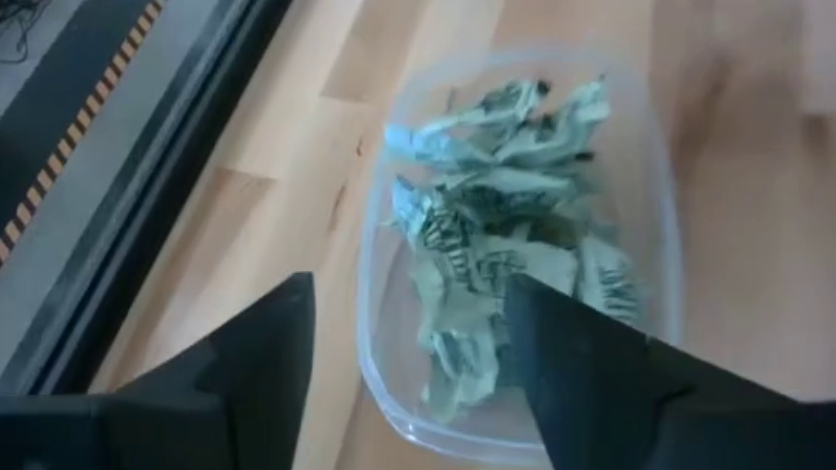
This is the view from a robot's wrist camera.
Please report the distance between the lens and the container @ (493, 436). Measure in mm.

179 mm

In which lateral direction, left or right, does the container sit relative to the gripper?

Right

